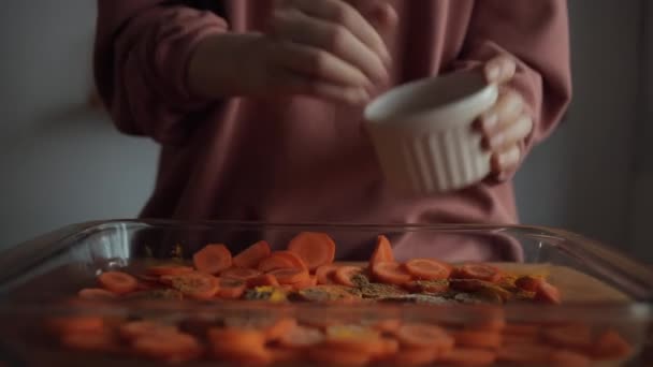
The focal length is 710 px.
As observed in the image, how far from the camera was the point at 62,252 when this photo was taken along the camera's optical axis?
471 mm

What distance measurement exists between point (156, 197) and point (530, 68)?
1.14 ft

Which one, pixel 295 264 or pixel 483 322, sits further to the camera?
pixel 295 264

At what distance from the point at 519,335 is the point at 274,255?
22cm

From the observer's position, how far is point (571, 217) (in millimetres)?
1124

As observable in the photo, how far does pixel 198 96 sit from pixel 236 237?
118 millimetres

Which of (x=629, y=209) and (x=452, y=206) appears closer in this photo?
(x=452, y=206)

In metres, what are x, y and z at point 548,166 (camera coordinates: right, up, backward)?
(0.35, 0.03, -1.12)

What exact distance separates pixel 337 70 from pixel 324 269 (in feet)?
0.45

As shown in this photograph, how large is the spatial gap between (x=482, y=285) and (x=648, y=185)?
74 cm

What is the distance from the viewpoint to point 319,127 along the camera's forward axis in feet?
1.98

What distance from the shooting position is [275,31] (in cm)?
48

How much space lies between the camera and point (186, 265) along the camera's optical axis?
51 centimetres

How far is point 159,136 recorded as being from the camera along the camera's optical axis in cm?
60

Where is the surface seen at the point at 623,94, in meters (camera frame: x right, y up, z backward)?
(0.45, 0.14, -1.08)

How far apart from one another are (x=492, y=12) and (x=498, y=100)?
7.3 inches

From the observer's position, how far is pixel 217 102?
1.99 feet

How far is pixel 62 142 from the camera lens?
4.26ft

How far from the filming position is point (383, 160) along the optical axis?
414 millimetres

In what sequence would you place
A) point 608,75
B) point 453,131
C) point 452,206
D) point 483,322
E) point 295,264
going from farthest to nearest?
point 608,75, point 452,206, point 295,264, point 453,131, point 483,322

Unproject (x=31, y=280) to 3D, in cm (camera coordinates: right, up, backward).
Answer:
(-17, -6, -41)

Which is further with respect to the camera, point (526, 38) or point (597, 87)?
point (597, 87)

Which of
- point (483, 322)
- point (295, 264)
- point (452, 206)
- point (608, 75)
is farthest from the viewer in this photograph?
point (608, 75)
